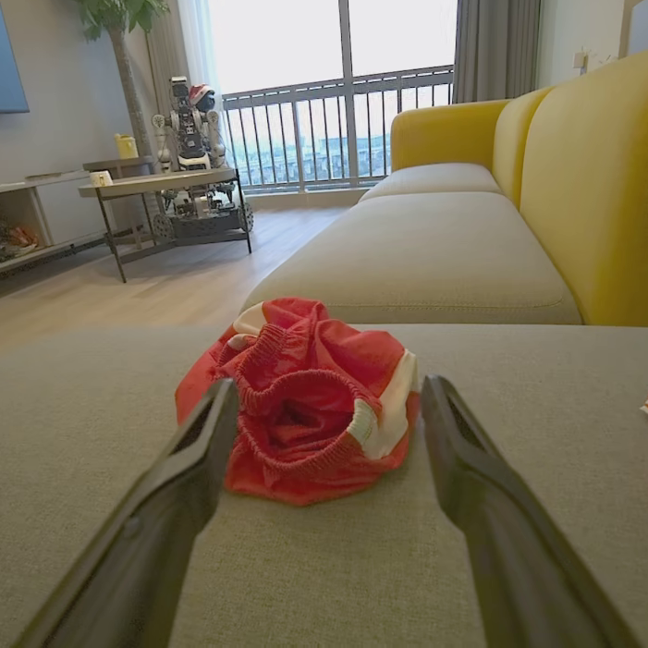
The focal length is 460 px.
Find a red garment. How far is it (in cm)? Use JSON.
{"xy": [324, 373], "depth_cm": 28.1}
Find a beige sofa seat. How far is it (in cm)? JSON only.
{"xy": [426, 258], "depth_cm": 84.4}
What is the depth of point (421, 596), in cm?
22.6
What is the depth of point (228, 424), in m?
0.10
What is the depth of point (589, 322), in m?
0.69
